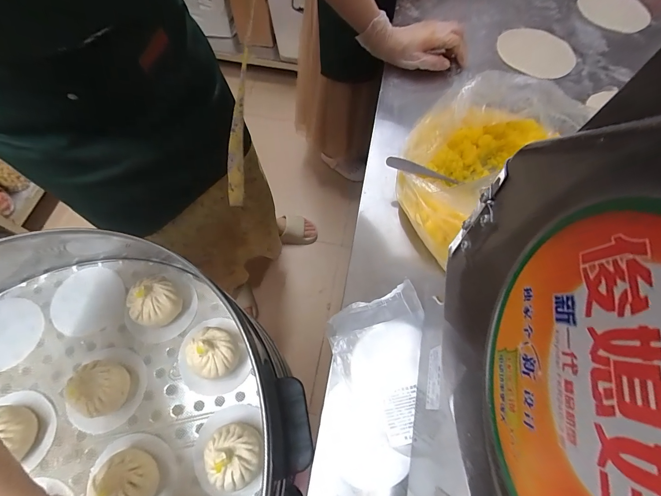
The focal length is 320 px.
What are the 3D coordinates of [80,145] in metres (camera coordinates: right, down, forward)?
(-0.346, -0.142, 0.445)

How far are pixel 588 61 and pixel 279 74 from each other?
1316 millimetres

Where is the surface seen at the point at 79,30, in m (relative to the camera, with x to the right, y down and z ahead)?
(-0.286, -0.249, 0.367)

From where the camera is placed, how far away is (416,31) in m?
0.51

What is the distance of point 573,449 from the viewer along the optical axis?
84mm

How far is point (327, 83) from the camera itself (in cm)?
99.7

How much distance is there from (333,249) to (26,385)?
38.35 inches

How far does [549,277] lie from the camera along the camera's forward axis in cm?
10.6

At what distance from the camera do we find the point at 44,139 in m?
0.42

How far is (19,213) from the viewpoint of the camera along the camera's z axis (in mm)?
1123

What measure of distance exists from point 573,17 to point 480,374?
31.75 inches

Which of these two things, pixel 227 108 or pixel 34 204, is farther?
pixel 34 204

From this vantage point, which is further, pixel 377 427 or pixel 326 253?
pixel 326 253

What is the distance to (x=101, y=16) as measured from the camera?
1.213 ft

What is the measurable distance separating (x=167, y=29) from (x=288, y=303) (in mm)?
888

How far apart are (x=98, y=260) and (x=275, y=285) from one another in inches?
29.78

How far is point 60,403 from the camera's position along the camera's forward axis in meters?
0.40

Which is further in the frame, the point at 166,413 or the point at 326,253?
the point at 326,253

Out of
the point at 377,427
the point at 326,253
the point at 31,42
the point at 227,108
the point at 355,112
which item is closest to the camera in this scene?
the point at 377,427

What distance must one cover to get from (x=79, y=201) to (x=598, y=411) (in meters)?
0.68

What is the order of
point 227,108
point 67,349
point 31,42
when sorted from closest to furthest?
point 31,42, point 67,349, point 227,108

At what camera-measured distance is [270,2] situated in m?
1.32

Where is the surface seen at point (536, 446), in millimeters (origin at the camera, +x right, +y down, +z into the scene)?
(63, 61, 98)
